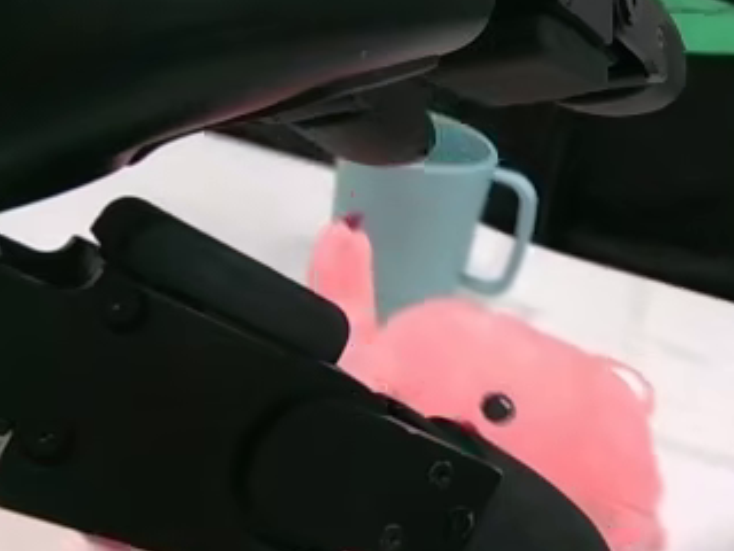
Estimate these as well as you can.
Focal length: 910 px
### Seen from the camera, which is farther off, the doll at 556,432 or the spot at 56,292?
The doll at 556,432.

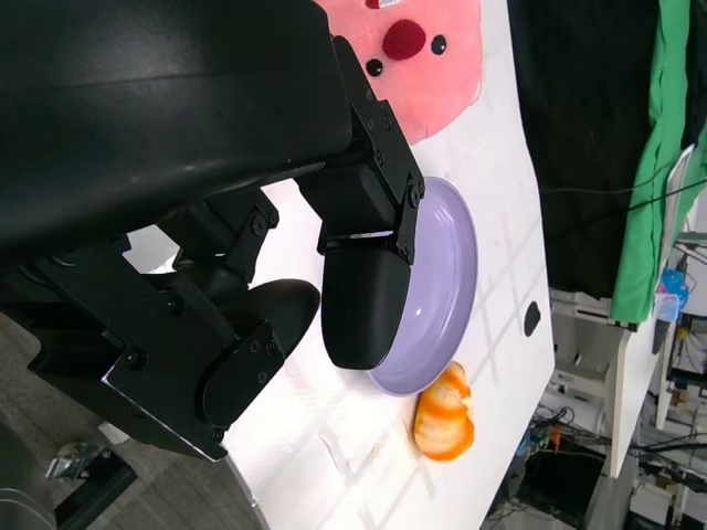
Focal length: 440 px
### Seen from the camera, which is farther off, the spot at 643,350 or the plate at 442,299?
The spot at 643,350.

